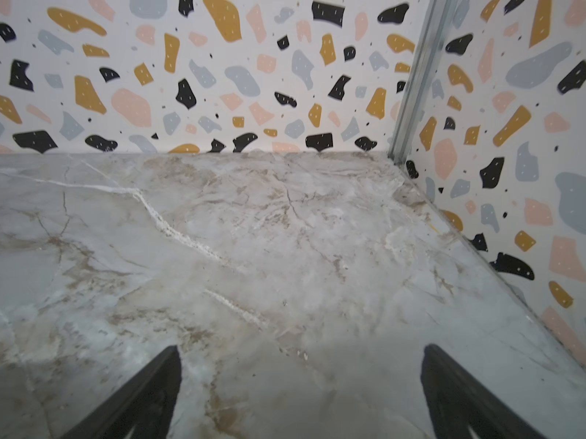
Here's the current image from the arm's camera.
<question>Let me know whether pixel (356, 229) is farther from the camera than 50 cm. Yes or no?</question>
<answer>No.</answer>
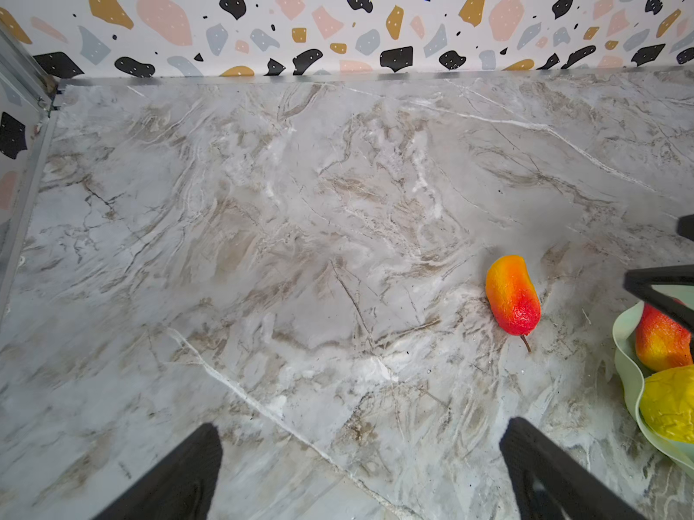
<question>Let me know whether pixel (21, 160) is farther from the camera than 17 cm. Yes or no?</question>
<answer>Yes.</answer>
